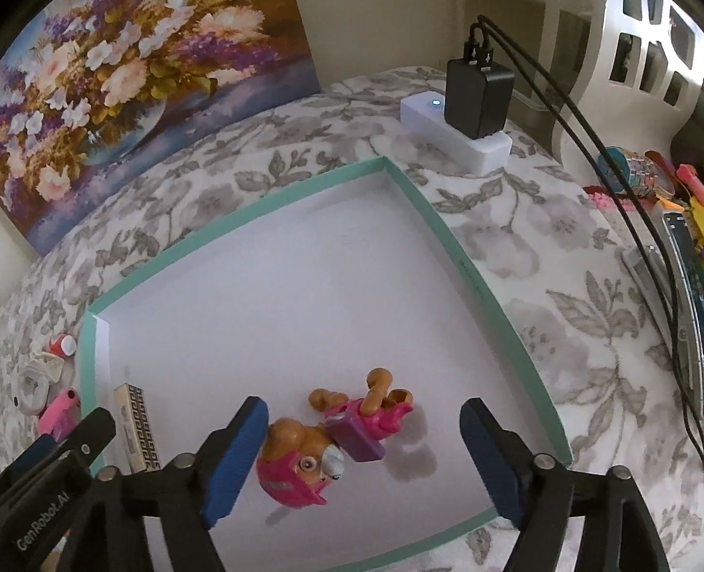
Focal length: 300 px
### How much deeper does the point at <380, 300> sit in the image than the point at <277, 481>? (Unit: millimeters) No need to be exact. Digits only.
76

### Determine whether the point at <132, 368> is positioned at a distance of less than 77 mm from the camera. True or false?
False.

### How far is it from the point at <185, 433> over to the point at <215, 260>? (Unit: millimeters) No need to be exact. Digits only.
132

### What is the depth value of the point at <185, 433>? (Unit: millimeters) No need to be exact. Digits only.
157

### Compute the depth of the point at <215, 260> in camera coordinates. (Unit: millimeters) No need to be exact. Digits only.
219

